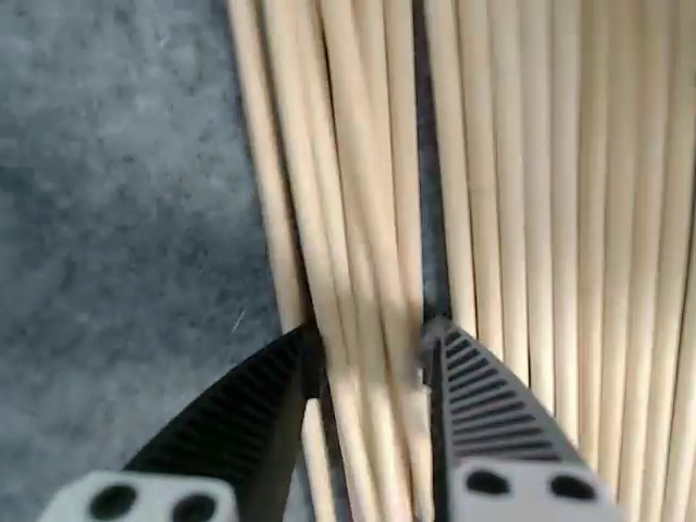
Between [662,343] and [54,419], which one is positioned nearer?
[662,343]

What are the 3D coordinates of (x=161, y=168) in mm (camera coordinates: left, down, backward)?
(41, -21, -109)

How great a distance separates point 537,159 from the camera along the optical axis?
104mm

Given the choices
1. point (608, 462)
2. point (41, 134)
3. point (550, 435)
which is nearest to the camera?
point (550, 435)

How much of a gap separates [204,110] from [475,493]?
0.089 metres

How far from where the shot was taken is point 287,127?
4.06 inches

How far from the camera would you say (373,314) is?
0.380 feet

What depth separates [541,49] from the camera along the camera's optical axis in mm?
97

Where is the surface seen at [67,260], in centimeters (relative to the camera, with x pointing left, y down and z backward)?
(6.7, 0.0, -11.8)

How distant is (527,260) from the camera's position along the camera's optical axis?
0.112 meters

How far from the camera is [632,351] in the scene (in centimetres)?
11.7

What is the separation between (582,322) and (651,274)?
18 millimetres

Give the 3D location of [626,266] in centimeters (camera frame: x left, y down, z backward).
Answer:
(-6.3, 0.1, -11.1)

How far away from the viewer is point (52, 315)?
12.4 centimetres

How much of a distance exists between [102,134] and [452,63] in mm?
76

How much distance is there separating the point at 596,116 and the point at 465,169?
0.090 ft

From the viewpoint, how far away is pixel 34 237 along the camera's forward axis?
11.7 centimetres

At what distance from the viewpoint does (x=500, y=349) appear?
0.119 meters

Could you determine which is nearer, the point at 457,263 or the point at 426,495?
the point at 457,263

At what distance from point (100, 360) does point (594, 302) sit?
0.123 m

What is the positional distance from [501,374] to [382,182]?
48mm

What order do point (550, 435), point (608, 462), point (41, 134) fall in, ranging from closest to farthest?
point (550, 435) < point (41, 134) < point (608, 462)
